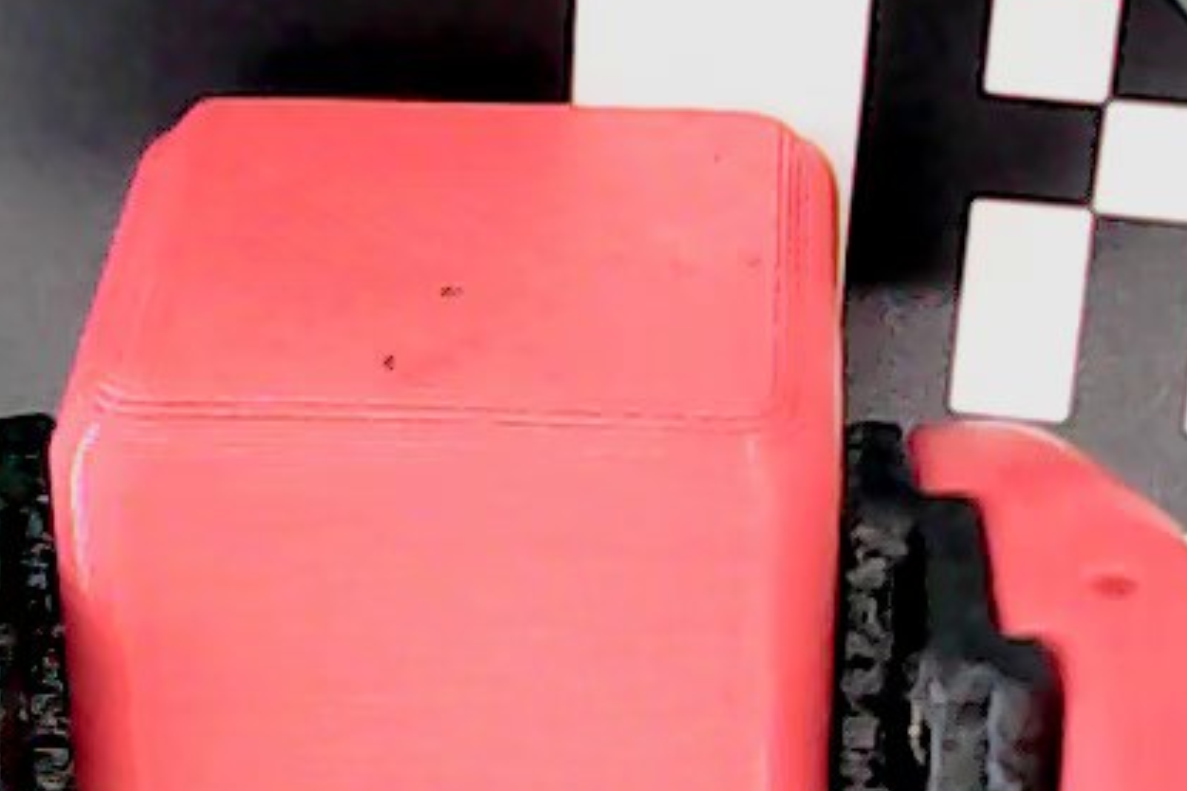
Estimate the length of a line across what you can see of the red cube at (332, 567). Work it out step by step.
Actual size ≈ 4.8 cm
Edge pixels: (63, 561), (832, 580)
Size in pixels = √((832 - 63)² + (580 - 561)²) = 769 px
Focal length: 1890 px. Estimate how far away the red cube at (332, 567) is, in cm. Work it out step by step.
Depth = focal length · actual size / size in pixels = 1890 · 4.8 / 769 = 11.8 cm
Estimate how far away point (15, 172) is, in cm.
15.9
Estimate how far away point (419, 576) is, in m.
0.115
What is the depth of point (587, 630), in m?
0.116
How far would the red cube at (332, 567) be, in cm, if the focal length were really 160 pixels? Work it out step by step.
Depth = focal length · actual size / size in pixels = 160 · 4.8 / 769 = 1.0 cm
